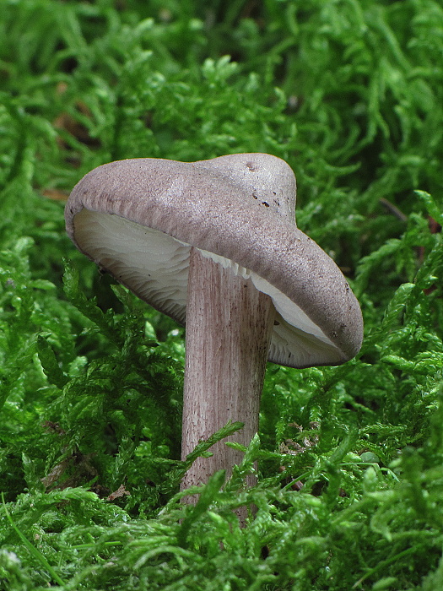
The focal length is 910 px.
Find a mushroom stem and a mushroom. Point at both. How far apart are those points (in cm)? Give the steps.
Mushroom stem: pixel (222, 361), depth ≈ 16.4 cm
Mushroom: pixel (219, 278), depth ≈ 16.4 cm
Offset across the image ≈ 1.5 cm
Depth offset = 16.4 - 16.4 = 0.0 cm
Straight-line distance = sqrt(offset across the image^2 + depth offset^2) = sqrt(1.5^2 + 0.0^2) = 1.5 cm
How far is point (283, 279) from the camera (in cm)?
14.5
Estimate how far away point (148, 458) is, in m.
0.177
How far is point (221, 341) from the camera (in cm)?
16.4
